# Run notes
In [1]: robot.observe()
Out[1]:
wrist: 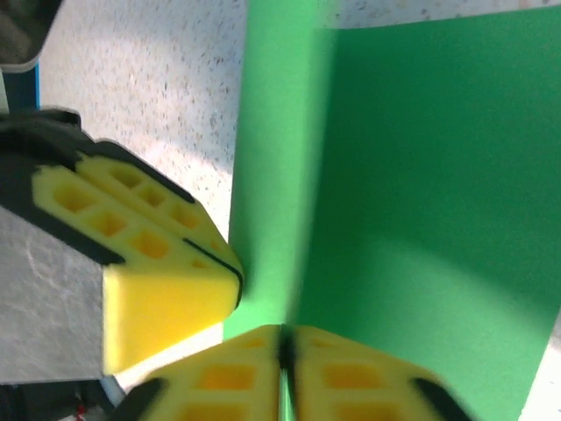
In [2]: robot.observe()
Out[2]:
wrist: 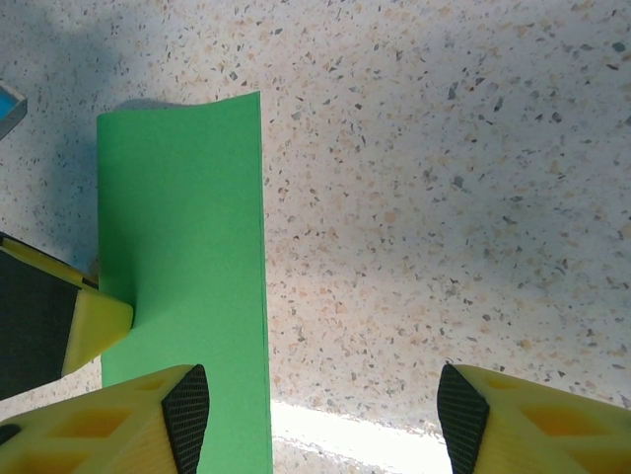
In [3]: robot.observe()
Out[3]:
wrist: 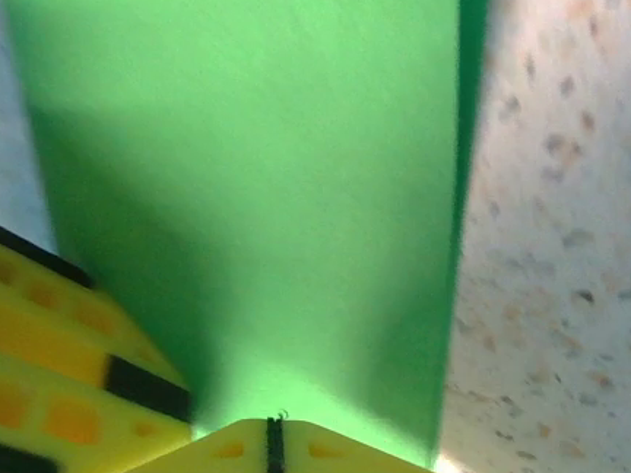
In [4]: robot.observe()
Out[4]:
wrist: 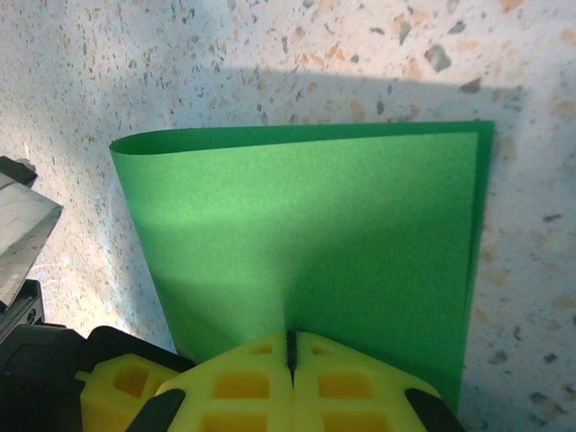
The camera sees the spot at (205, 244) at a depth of 3.8 inches.
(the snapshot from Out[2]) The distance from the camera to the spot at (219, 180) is 6.9 inches.
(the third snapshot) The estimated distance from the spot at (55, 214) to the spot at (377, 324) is 3.6 inches.
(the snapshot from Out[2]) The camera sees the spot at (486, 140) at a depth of 5.1 inches.
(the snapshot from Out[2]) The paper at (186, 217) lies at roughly 7.2 inches from the camera.
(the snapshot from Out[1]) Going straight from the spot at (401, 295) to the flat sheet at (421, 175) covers 1.7 inches.
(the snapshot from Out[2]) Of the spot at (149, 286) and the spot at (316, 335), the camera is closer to the spot at (316, 335).
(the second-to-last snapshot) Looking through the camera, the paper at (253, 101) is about 4.1 inches away.
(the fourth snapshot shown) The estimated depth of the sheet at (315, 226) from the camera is 3.0 inches.
